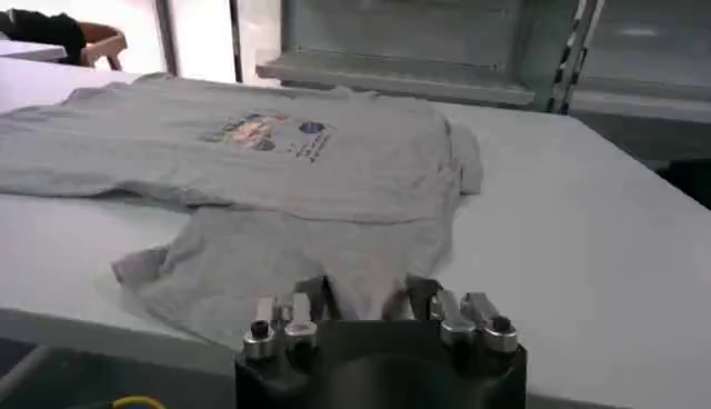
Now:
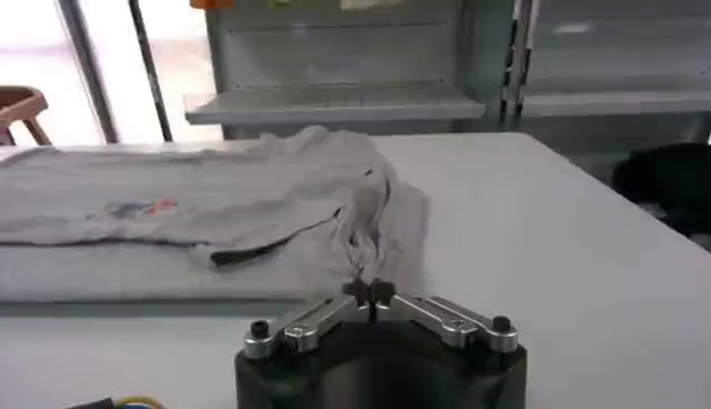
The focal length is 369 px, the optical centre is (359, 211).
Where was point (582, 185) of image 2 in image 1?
[614, 160]
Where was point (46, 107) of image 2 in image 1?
[125, 47]
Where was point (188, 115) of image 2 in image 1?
[258, 67]
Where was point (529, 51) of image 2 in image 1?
[585, 52]
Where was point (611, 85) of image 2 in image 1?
[662, 92]
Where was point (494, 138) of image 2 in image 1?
[543, 118]
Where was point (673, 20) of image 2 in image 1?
out of view
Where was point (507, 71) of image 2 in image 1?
[560, 69]
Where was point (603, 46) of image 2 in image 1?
[662, 52]
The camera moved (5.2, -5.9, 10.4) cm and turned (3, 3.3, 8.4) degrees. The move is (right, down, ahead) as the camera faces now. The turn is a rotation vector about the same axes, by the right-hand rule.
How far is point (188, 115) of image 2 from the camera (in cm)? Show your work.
In image 1: (258, 67)
Lens distortion: small
With the camera's turn undone = (258, 67) rotated by (-3, -3.3, -8.4) degrees = (218, 104)
Shift in x = 218 - 188 = 30 px
Pixels from centre = 218 - 359 = -141 px
Depth = (focal length * move right - pixels from centre * move ahead) / shift = (369 * 5.2 - (-141) * 10.4) / 30 = (1918.8 - (-1466.4)) / 30 = 3385.2 / 30 = 112.8 cm
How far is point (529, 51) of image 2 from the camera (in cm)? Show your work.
In image 1: (585, 52)
Lens distortion: small
With the camera's turn undone = (585, 52) rotated by (-3, -3.3, -8.4) degrees = (530, 51)
Shift in x = 530 - 529 = 1 px, too small to triangulate
Depth by eye ~ 92.5 cm
